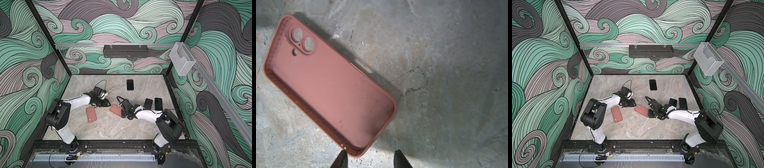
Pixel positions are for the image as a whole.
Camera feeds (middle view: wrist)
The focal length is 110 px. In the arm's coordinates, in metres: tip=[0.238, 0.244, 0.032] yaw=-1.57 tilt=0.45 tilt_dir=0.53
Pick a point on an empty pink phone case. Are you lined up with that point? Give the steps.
Empty pink phone case: pixel (330, 83)
Spot straight below the gripper: (374, 140)
Error right in the image ≈ -0.050 m
Error up in the image ≈ 0.056 m
Image right, in the arm's axes = (cos(yaw), sin(yaw)) = (cos(-1.57), sin(-1.57)) = (0.001, -1.000)
Image up, in the arm's axes = (-sin(yaw), cos(yaw)) = (1.000, 0.001)
Move = error right · image right + error up · image up = -0.050 · (0.001, -1.000) + 0.056 · (1.000, 0.001) = (0.056, 0.050) m
Target = tip + move = (0.238, 0.244) + (0.056, 0.050) = (0.294, 0.294) m
Length of the move = √(0.056² + 0.050²) = 0.075 m
Lined up (within 0.02 m)? 0.075 ≥ 0.02, so no
